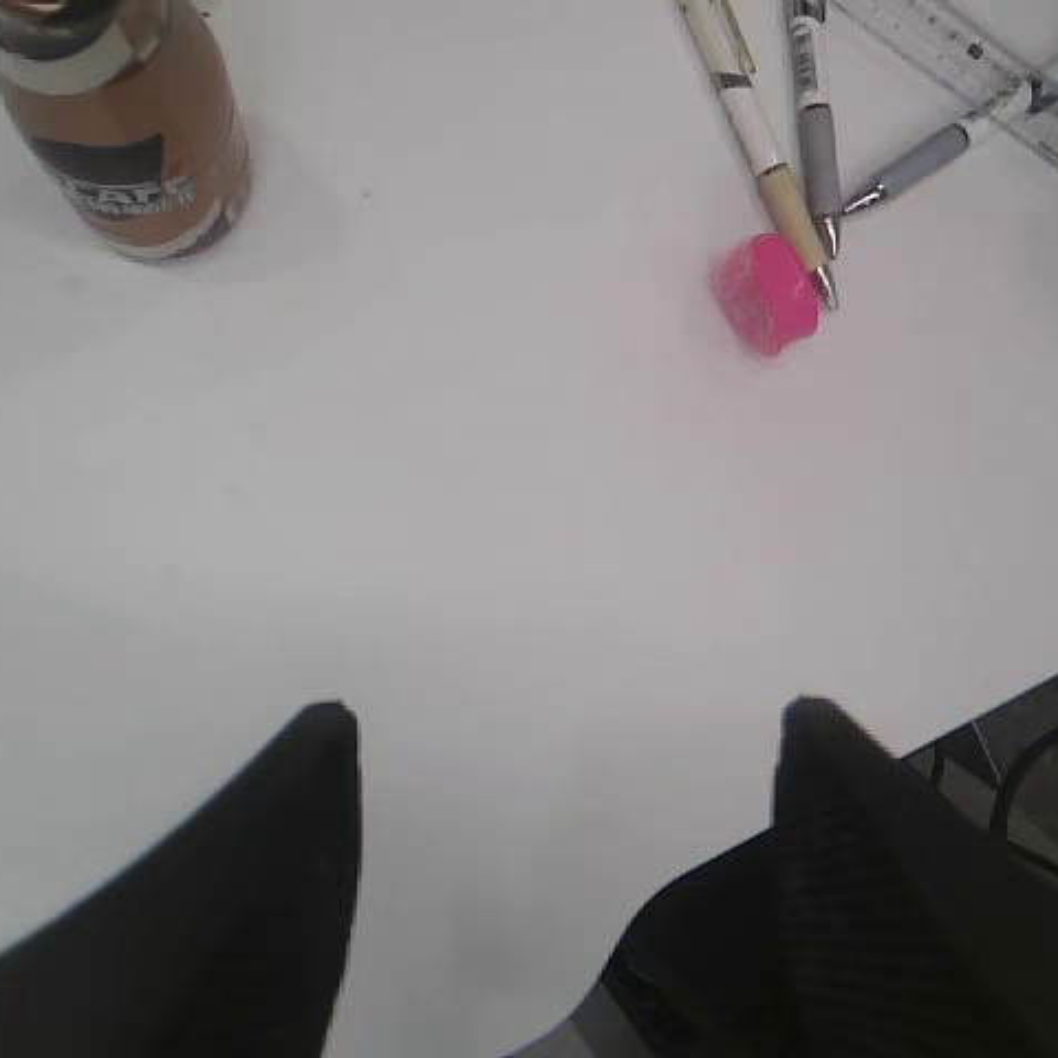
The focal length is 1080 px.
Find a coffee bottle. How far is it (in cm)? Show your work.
Location: (115, 87)
Opposite edges: (29, 143), (229, 86)
Apparent span = √((229 − 29)² + (143 − 86)²) = 208 px
Physical span ≈ 5.3 cm
Depth = focal length × physical span ÷ apparent span = 1080 × 5.3 ÷ 208 = 27.5 cm
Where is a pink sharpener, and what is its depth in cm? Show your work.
Location: (761, 285)
Opposite edges: (741, 247), (794, 341)
Apparent span = √((794 − 741)² + (341 − 247)²) = 108 px
Physical span ≈ 3.6 cm
Depth = focal length × physical span ÷ apparent span = 1080 × 3.6 ÷ 108 = 36.0 cm
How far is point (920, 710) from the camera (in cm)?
38.8
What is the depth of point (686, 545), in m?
0.38
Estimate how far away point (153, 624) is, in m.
0.35
